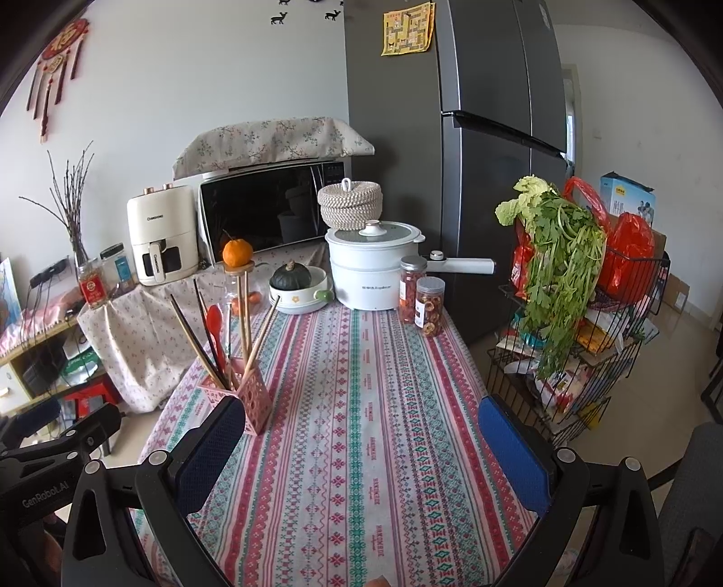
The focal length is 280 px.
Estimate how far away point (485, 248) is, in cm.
82.0
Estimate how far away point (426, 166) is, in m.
0.735
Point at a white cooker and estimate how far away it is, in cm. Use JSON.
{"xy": [365, 258], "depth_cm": 60.0}
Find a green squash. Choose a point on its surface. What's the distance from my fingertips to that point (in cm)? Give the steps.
Where the fingertips would meet: pixel (365, 394), depth: about 12.9 cm
Green squash: pixel (292, 276), depth: about 66.9 cm
Ahead = object depth - fingertip depth = 66.9 - 12.9 = 54.0 cm
Right of the fingertips: about -17.6 cm
Down from the fingertips: about -13.9 cm
Distance = sqrt(ahead^2 + right^2 + down^2) = sqrt(54.0^2 + (-17.6)^2 + (-13.9)^2) = 58.5 cm
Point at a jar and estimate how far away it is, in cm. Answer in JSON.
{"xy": [430, 288], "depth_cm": 53.8}
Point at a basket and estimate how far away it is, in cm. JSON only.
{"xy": [347, 204], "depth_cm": 62.8}
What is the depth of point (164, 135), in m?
0.667
